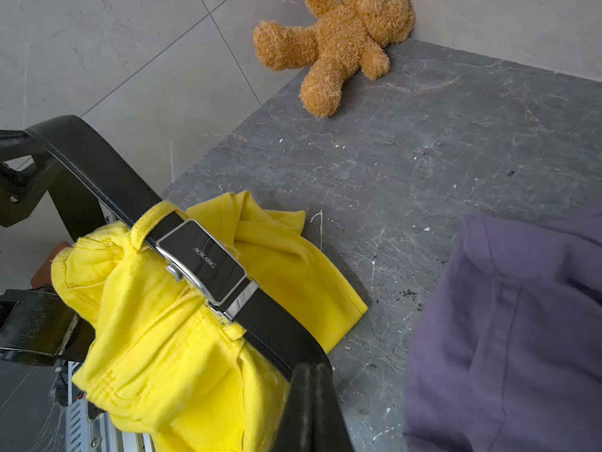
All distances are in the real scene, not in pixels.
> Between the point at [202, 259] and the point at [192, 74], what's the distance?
575 millimeters.
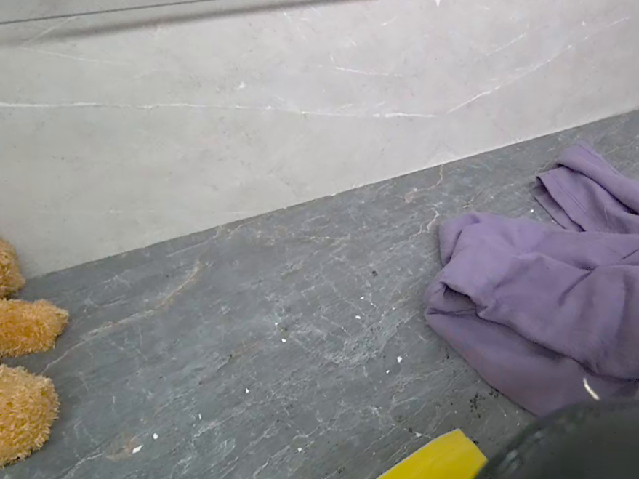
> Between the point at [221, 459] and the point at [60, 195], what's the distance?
348 millimeters.
